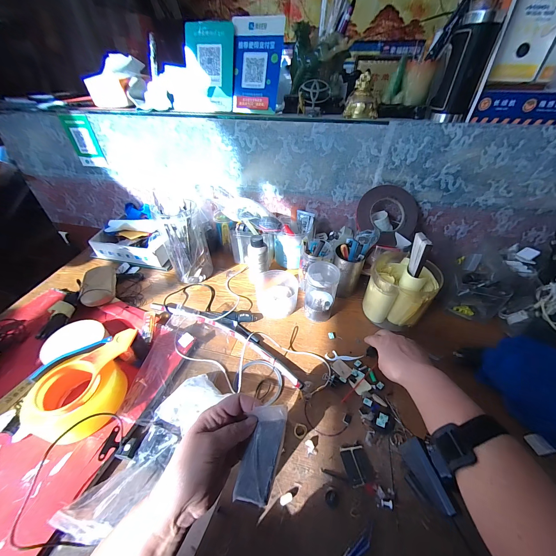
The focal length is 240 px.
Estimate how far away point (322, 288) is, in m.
0.492
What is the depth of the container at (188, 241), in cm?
60.8
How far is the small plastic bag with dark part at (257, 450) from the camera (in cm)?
23.6
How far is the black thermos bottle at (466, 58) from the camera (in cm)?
45.4
